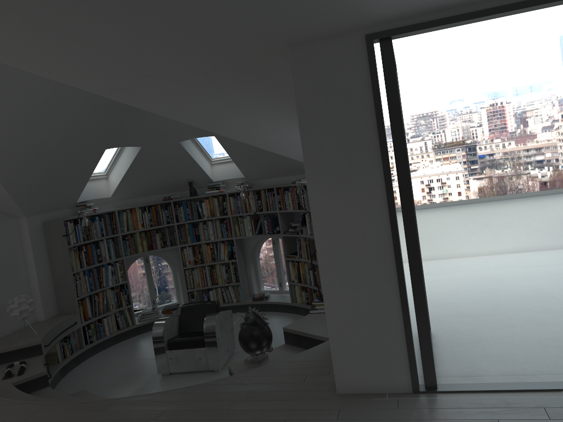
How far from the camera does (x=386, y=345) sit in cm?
332

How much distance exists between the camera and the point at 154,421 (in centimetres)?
343

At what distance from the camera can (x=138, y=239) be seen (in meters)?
7.94

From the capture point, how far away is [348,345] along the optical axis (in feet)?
11.1

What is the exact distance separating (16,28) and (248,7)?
1.47m

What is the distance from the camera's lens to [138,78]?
363 cm

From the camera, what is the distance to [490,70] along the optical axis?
17.9 meters

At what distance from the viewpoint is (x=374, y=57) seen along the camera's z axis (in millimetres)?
3143

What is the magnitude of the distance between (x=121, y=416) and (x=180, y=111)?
2.41 metres

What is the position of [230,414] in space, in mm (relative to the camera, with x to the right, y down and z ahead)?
(-351, 1508, 3366)

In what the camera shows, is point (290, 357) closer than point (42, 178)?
Yes

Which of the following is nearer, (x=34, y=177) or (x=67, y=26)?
(x=67, y=26)

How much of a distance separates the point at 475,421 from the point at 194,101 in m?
3.00

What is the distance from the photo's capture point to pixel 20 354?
577 cm

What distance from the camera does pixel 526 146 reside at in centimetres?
1746

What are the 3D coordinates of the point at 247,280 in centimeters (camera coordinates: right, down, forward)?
(-60, 146, 844)

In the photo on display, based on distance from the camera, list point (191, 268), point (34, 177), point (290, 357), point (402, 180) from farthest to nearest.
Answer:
1. point (191, 268)
2. point (34, 177)
3. point (290, 357)
4. point (402, 180)

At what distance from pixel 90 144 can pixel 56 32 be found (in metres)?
3.33

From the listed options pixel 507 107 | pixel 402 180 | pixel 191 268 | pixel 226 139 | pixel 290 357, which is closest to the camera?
pixel 402 180

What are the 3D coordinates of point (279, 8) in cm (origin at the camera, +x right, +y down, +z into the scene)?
(-1, -114, 296)

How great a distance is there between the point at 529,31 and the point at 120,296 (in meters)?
16.2

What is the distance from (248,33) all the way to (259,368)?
266cm

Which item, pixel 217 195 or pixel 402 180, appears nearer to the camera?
pixel 402 180
